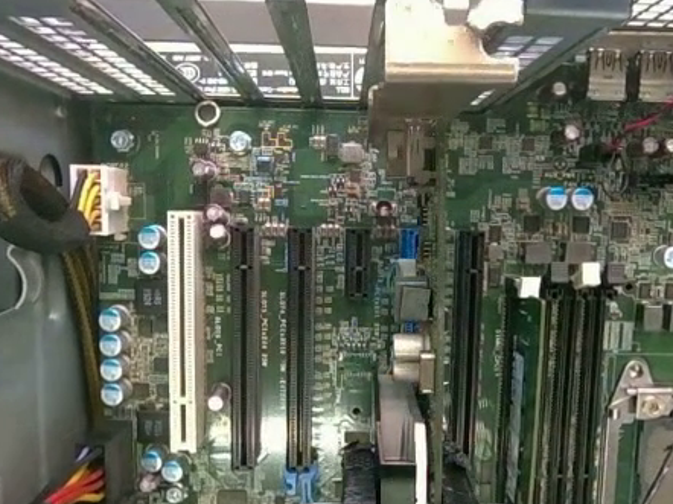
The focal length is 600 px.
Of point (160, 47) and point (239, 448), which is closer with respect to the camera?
point (160, 47)

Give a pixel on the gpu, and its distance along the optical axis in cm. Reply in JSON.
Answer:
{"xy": [399, 462], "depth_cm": 12.7}

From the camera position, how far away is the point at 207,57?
6.22 inches

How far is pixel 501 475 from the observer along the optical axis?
224 millimetres

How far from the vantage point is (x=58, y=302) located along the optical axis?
211 millimetres

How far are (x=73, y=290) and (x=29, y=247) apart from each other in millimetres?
53

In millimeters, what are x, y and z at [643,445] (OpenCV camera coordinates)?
(119, 75, 222)

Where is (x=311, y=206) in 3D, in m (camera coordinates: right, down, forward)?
(-0.009, -0.016, 0.220)

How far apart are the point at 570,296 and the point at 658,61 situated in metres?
0.086

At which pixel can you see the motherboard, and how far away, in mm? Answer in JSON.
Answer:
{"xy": [340, 180], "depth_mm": 220}

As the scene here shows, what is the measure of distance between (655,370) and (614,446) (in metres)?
0.033

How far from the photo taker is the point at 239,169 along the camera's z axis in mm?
220

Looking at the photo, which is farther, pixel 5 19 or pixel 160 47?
pixel 160 47

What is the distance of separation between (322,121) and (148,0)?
107mm

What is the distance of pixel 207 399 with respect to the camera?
0.735 ft

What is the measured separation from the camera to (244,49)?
15.0 cm

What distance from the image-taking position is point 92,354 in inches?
8.68

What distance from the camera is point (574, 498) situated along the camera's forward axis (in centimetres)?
22.4

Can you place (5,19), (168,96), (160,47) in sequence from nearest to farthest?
(5,19), (160,47), (168,96)
